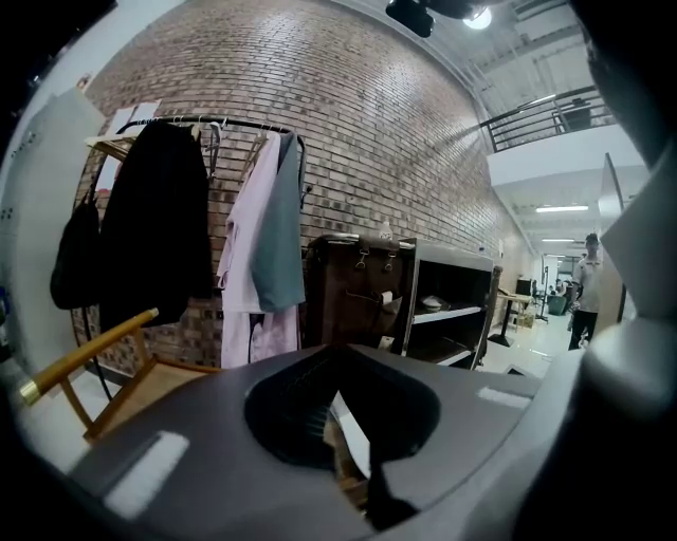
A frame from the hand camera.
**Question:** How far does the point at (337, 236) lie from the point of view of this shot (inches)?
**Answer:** 18.3 inches

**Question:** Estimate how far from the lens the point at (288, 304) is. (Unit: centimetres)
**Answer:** 37.7 centimetres

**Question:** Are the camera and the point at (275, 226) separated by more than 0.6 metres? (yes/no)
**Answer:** No

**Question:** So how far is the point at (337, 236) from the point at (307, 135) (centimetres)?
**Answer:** 78.2 centimetres

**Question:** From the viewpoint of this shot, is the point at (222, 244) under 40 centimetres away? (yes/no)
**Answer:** No

